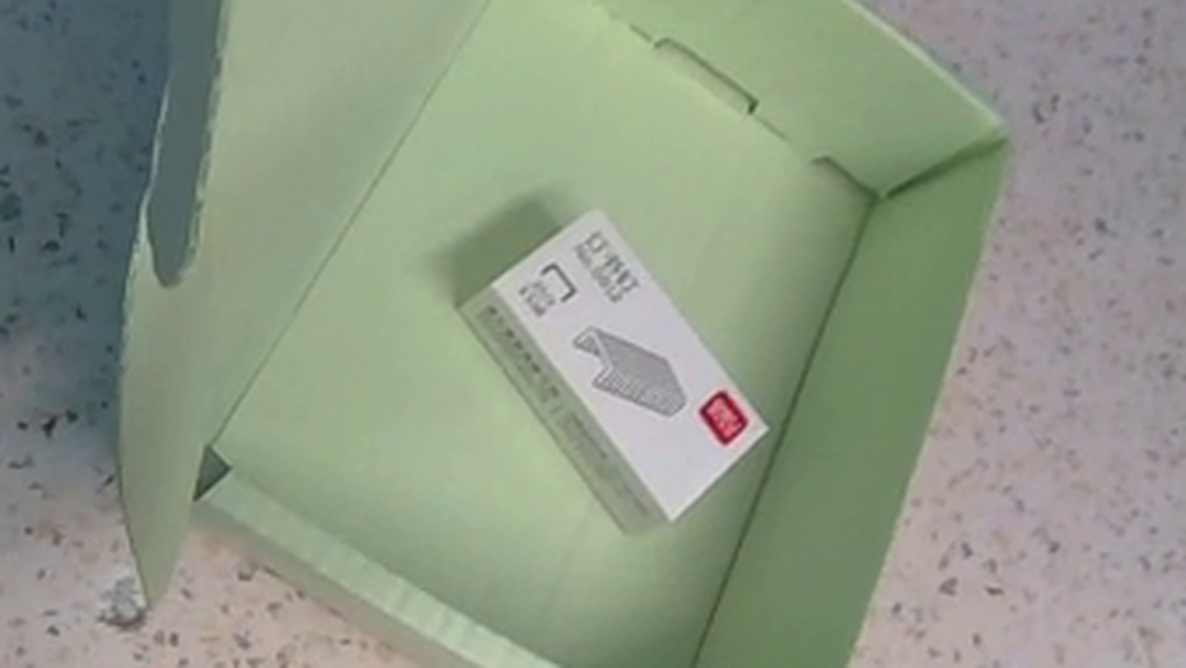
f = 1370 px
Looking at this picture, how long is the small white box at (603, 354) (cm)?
5.3 cm.
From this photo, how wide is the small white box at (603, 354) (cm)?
3.3 cm.
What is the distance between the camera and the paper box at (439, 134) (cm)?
27.5 cm.
